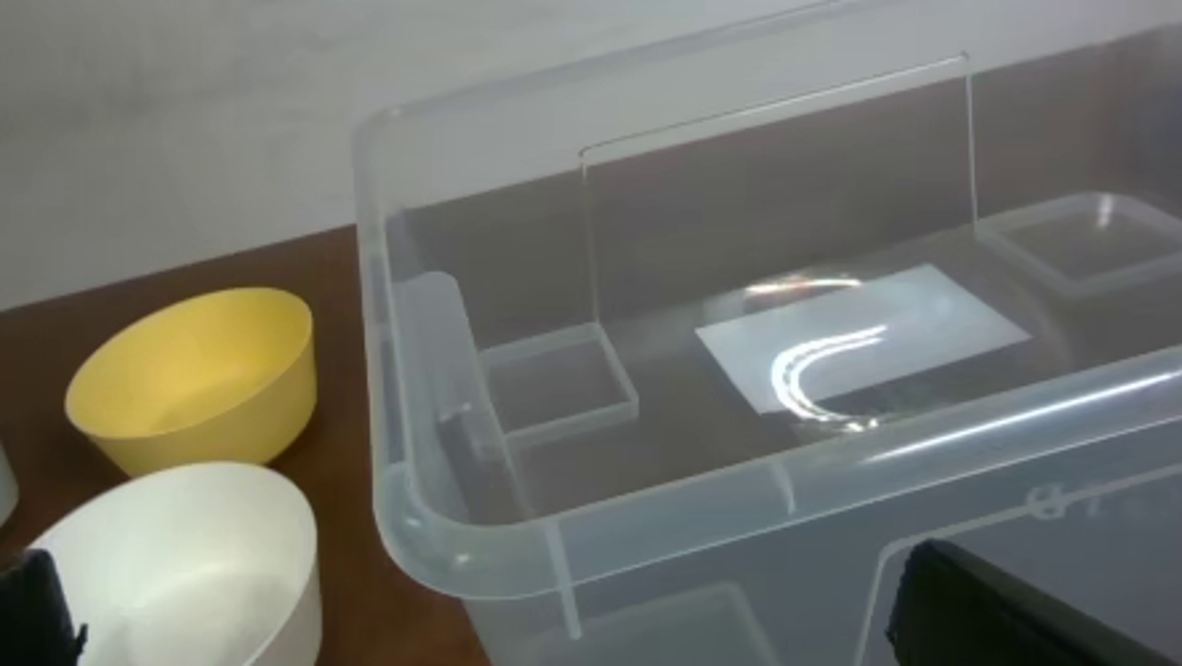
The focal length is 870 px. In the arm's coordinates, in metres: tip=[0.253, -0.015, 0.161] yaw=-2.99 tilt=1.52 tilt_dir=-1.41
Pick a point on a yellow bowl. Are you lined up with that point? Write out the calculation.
Yellow bowl: at (198, 387)
Where the gripper would land, going straight down: below the picture
Offset right in the picture ≈ -0.186 m
Offset up in the picture ≈ 0.298 m
Picture right, in the arm's axes = (cos(yaw), sin(yaw)) = (cos(-2.99), sin(-2.99)) = (-0.989, -0.151)
Picture up, in the arm's axes = (-sin(yaw), cos(yaw)) = (0.151, -0.989)
Move = offset right × picture right + offset up × picture up = -0.186 × (-0.989, -0.151) + 0.298 × (0.151, -0.989) = (0.229, -0.267) m
Goal = tip + move = (0.253, -0.015) + (0.229, -0.267) = (0.482, -0.282) m
Distance to move = √(0.229² + (-0.267)²) = 0.352 m
Lined up (within 0.02 m)? 0.352 ≥ 0.02, so no
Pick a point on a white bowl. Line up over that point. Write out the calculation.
White bowl: at (185, 552)
Where the gripper would land, going straight down: below the picture
Offset right in the picture ≈ -0.154 m
Offset up in the picture ≈ 0.178 m
Picture right, in the arm's axes = (cos(yaw), sin(yaw)) = (cos(-2.99), sin(-2.99)) = (-0.989, -0.151)
Picture up, in the arm's axes = (-sin(yaw), cos(yaw)) = (0.151, -0.989)
Move = offset right × picture right + offset up × picture up = -0.154 × (-0.989, -0.151) + 0.178 × (0.151, -0.989) = (0.179, -0.153) m
Goal = tip + move = (0.253, -0.015) + (0.179, -0.153) = (0.432, -0.168) m
Distance to move = √(0.179² + (-0.153)²) = 0.235 m
Lined up to begin with (within 0.02 m)? 0.235 ≥ 0.02, so no
